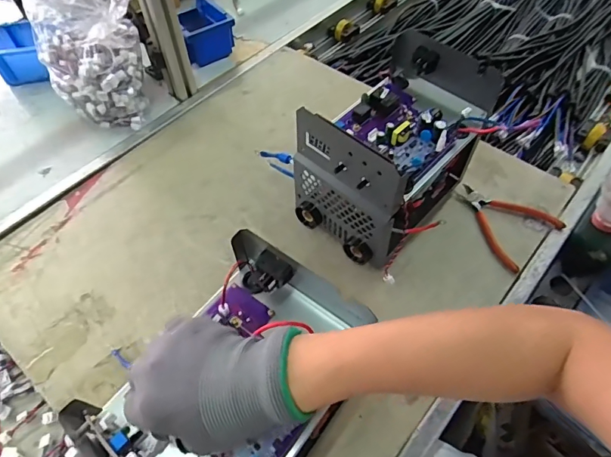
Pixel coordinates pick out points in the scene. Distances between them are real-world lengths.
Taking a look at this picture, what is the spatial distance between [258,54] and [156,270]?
49.5 cm

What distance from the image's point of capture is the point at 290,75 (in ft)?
2.714

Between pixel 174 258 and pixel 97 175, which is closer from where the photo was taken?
pixel 174 258

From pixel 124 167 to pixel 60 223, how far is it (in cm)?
13.2

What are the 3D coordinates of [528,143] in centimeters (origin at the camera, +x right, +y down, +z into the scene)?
(37.1, -14.2, 73.0)

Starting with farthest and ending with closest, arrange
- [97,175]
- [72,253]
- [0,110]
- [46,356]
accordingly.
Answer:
1. [0,110]
2. [97,175]
3. [72,253]
4. [46,356]

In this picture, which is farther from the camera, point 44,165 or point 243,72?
point 243,72

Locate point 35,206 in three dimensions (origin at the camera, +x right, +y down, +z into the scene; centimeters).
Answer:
(-41.3, -3.3, 66.8)

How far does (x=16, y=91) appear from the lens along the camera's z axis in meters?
0.824

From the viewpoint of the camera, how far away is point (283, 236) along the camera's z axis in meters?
0.611

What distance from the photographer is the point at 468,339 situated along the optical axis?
0.287 metres

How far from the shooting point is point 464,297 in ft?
1.817

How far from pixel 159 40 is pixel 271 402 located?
24.83 inches

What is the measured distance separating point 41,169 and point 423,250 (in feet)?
2.008

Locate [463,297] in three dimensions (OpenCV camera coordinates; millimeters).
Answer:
(201, 88, 554)

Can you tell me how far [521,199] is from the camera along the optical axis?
25.89 inches

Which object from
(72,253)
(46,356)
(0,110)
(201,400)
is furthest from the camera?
(0,110)

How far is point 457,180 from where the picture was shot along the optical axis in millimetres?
649

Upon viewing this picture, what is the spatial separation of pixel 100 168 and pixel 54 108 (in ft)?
0.621

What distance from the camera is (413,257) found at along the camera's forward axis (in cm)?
57.7

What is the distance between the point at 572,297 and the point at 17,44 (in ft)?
3.447

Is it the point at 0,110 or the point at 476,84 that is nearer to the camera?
the point at 476,84

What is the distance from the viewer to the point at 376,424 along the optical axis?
18.93 inches
